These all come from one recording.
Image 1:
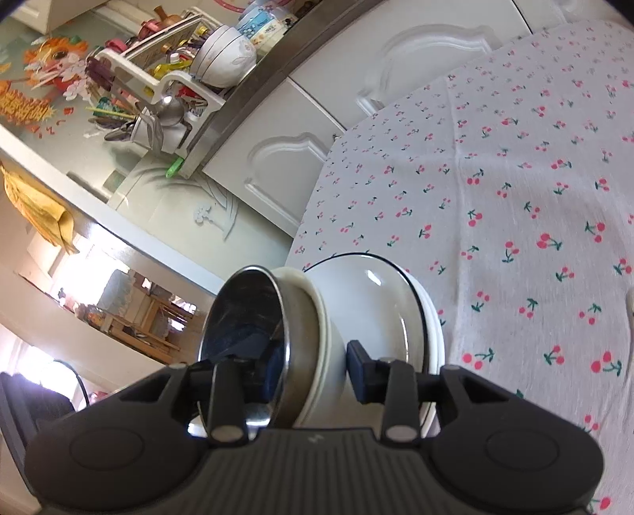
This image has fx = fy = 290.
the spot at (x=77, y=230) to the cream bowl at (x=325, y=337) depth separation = 51.9 centimeters.
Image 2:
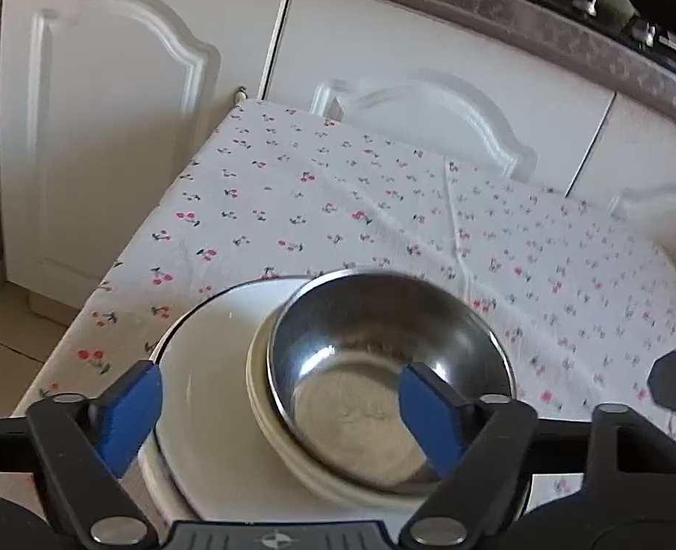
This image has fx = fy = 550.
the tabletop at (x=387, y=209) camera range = 45.5 centimeters.
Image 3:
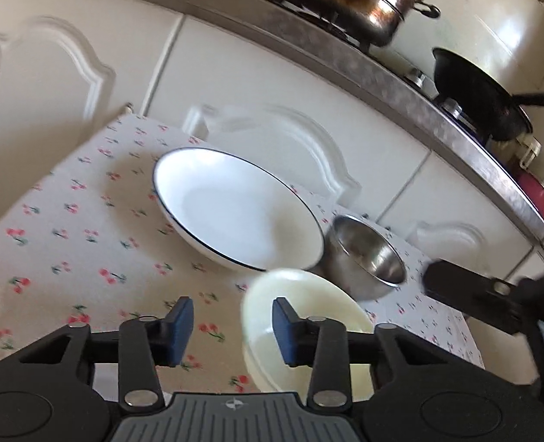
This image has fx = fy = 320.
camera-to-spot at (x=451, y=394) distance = 5.6 centimeters.
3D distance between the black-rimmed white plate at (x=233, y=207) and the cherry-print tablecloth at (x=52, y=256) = 18.5 centimeters.
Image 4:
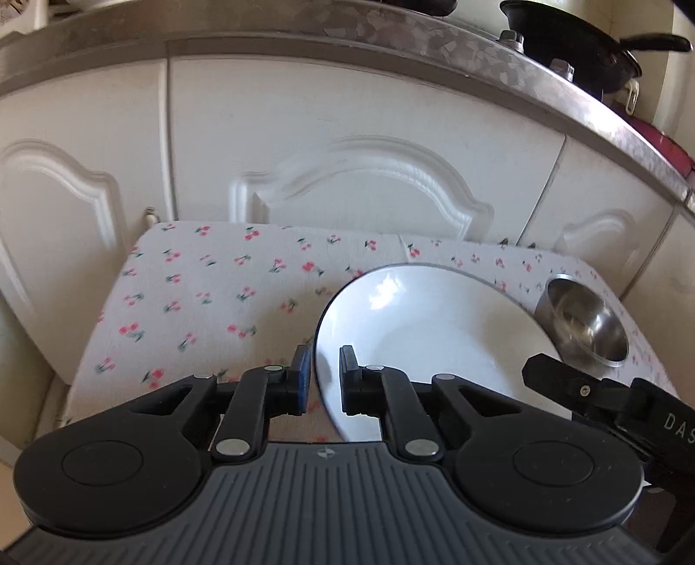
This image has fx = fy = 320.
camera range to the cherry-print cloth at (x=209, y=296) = 19.6 centimeters.
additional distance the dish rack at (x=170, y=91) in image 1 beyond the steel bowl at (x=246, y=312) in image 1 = 31.0 centimeters.
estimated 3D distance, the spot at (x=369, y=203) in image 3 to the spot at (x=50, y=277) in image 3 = 43.1 centimeters.
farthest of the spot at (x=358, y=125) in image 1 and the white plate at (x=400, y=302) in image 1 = The spot at (x=358, y=125) in image 1.
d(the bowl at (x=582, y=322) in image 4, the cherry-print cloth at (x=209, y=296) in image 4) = 29.2 centimeters.
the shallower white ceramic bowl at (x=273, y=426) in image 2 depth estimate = 17.3 centimeters.
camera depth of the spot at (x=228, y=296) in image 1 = 16.4 centimeters.
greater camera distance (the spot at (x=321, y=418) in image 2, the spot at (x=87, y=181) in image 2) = The spot at (x=87, y=181) in image 2.
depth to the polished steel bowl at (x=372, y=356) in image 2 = 22.4 centimeters.
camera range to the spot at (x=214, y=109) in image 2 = 60.6 centimeters.
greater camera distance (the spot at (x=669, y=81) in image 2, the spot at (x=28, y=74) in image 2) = The spot at (x=28, y=74) in image 2.
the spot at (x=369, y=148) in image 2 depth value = 55.2 centimeters.
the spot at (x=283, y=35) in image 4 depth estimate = 16.9 centimeters.
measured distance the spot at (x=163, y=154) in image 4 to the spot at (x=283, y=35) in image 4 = 13.7 centimeters.
